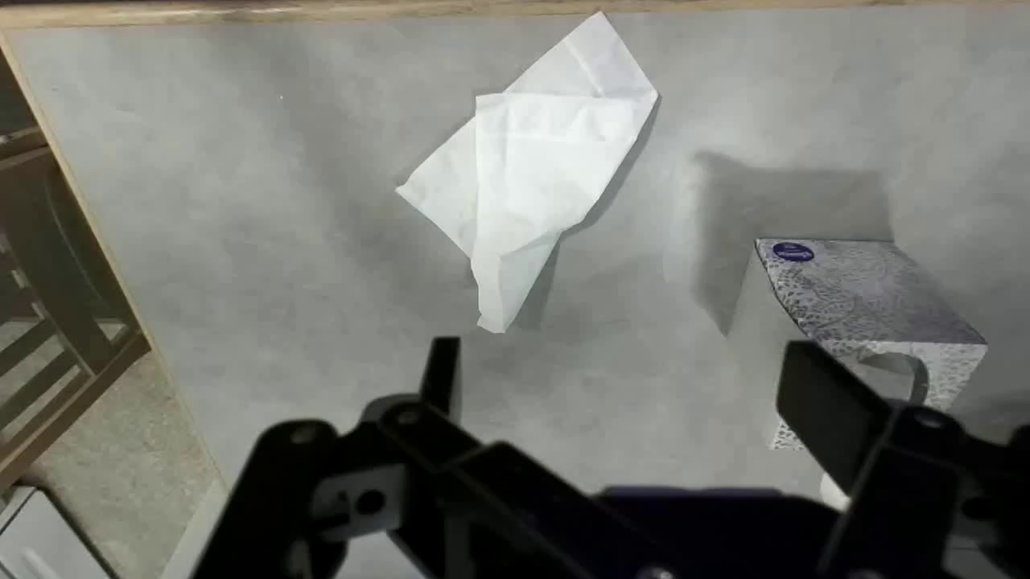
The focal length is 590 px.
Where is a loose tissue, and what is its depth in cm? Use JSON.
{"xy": [543, 164], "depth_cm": 45.9}
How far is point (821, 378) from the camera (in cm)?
13.8
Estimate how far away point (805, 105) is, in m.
0.43
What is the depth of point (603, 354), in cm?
58.6
